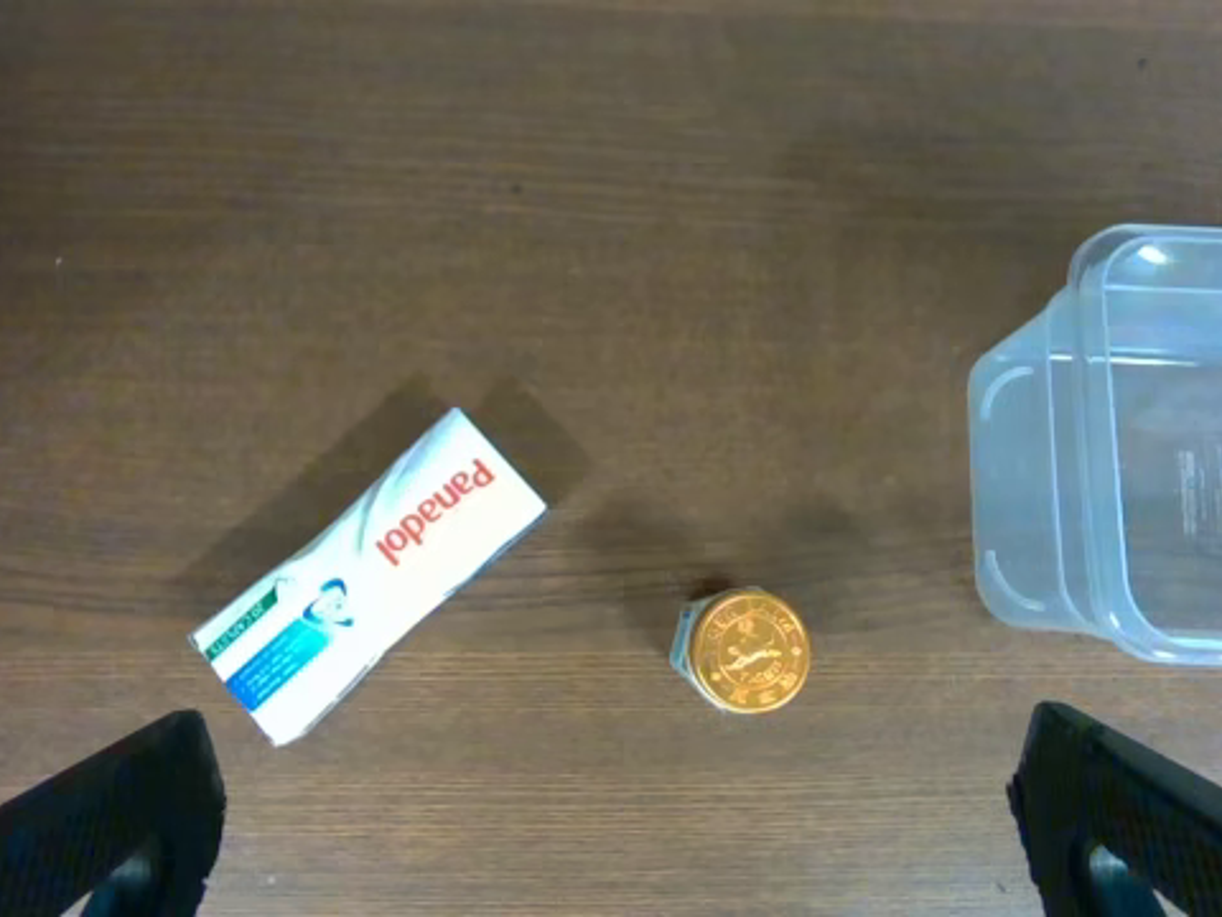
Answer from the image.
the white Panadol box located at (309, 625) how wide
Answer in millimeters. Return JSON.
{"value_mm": 44}
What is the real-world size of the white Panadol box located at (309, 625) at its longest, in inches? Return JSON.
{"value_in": 4.7}
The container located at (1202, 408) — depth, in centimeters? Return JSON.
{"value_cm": 34.9}
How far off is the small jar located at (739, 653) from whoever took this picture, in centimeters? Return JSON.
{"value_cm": 26.8}
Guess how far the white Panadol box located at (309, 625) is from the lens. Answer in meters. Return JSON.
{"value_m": 0.279}
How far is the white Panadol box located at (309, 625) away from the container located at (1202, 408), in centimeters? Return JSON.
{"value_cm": 36.8}
